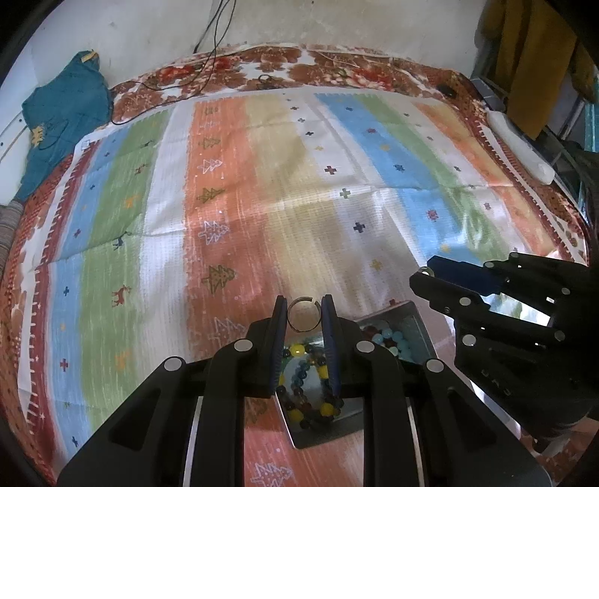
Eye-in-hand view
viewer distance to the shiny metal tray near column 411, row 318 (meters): 0.189
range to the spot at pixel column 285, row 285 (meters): 0.256
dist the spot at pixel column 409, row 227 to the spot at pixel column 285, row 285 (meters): 0.194
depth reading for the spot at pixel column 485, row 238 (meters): 0.321
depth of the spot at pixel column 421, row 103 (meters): 0.595
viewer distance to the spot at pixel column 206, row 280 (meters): 0.246
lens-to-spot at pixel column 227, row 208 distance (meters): 0.301
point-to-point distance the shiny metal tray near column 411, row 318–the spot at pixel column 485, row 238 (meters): 0.277
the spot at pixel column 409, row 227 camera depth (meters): 0.307
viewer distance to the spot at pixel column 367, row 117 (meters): 0.474
